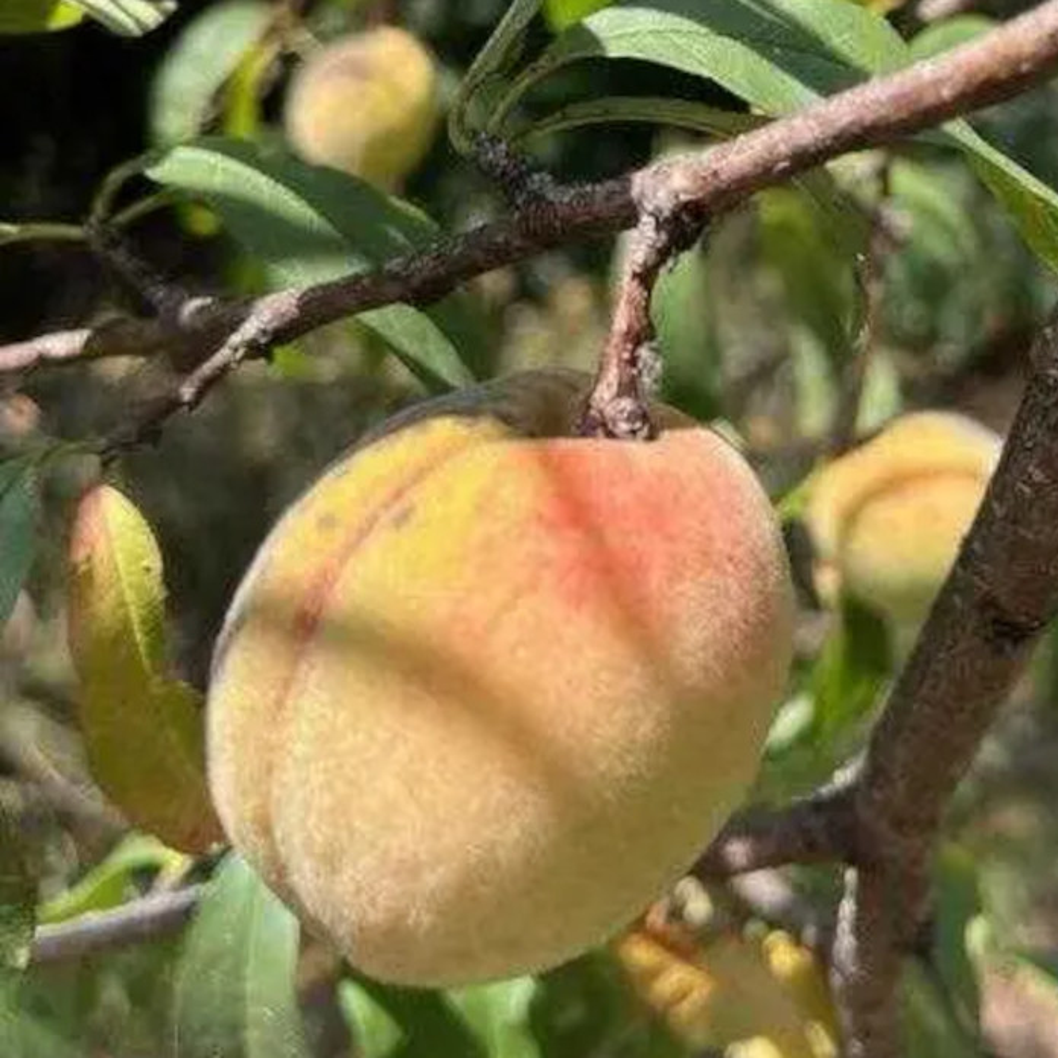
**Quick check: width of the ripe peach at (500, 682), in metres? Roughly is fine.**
It's about 0.07m across.

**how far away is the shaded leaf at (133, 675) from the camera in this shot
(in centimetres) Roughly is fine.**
Somewhere near 43cm.

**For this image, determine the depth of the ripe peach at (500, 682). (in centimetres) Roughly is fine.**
36cm.

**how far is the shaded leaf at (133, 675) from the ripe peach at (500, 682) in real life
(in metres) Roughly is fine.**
~0.09m

